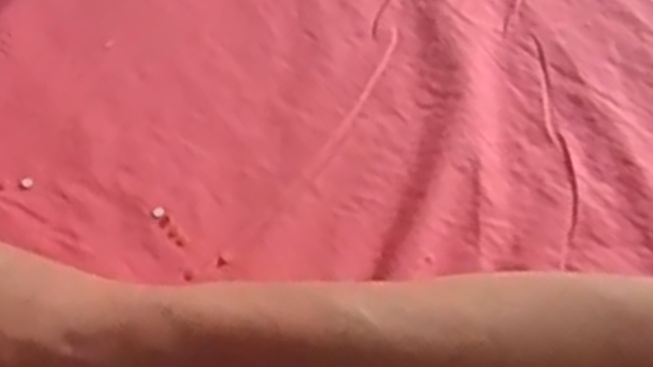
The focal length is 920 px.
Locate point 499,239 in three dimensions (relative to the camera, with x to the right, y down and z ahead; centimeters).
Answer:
(8.4, 2.7, 46.7)

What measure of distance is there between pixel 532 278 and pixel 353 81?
0.20m

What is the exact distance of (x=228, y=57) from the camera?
0.53 metres

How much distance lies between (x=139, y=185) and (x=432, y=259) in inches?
6.02

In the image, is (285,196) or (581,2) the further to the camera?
(581,2)

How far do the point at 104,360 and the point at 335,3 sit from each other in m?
0.30

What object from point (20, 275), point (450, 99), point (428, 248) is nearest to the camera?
point (20, 275)

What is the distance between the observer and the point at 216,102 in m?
0.51

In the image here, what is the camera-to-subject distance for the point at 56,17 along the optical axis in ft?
1.76

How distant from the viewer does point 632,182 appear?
19.31 inches

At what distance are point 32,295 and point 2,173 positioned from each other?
172 millimetres

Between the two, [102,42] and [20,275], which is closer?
[20,275]

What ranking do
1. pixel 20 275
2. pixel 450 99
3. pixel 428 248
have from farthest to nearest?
pixel 450 99 → pixel 428 248 → pixel 20 275

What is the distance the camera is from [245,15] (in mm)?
545

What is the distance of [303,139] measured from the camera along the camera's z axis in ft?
1.63

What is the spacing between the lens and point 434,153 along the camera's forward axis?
0.49 m

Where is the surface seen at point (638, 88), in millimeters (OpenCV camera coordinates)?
(171, -53, 526)

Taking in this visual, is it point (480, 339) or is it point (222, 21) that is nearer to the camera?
point (480, 339)

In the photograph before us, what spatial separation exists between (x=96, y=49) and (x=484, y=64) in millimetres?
223

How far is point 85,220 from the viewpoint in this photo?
1.511ft

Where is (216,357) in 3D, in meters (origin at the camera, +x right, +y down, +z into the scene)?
(-0.039, 0.061, 0.328)

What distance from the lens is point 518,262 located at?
46.4cm

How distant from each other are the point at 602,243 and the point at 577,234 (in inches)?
0.49
